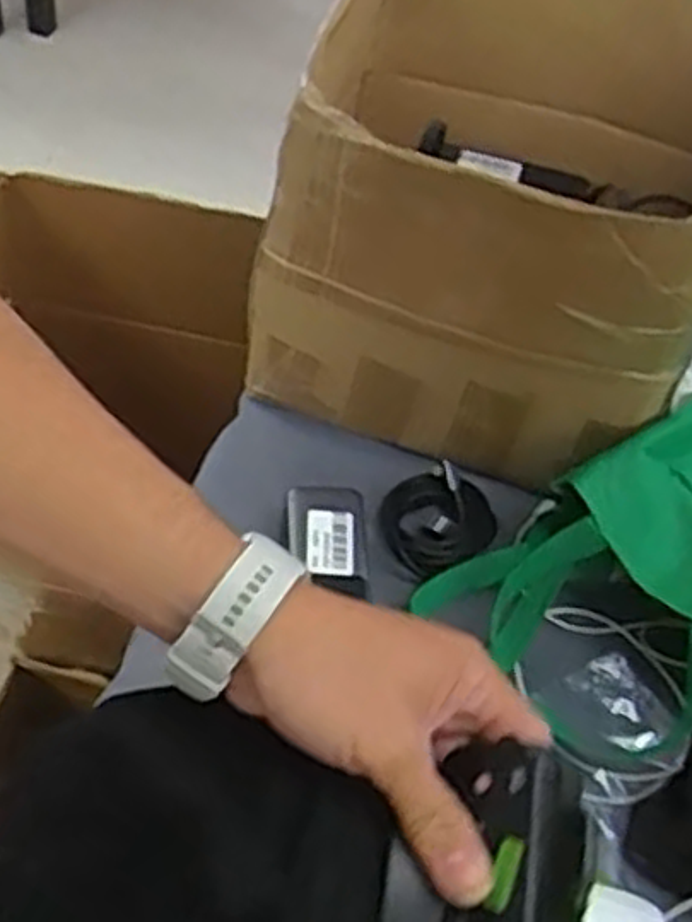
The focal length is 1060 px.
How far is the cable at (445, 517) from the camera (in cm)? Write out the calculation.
Endpoints: (386, 545), (486, 496)
Physical span ~ 8.0 cm
Span in the image = sqrt((486 - 386)**2 + (545 - 496)**2) = 111 px
Distance from the camera = focal length * physical span / span in the image = 1060 * 8.0 / 111 = 76.4 cm
